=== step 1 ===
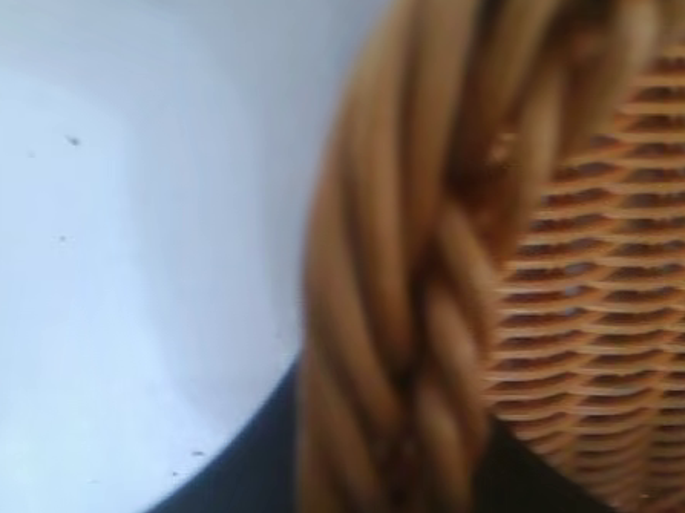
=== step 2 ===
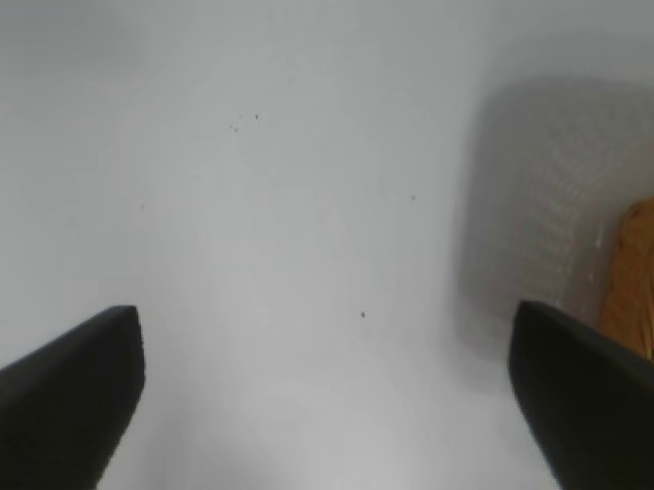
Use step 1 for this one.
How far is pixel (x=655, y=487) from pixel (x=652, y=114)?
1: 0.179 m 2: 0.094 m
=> 2
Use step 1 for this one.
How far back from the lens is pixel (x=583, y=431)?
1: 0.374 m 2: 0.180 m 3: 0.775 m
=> 2
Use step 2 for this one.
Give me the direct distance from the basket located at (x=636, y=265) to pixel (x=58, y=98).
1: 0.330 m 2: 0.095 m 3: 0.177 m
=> 1
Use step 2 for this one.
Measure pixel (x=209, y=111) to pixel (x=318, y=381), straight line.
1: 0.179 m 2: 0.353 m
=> 1
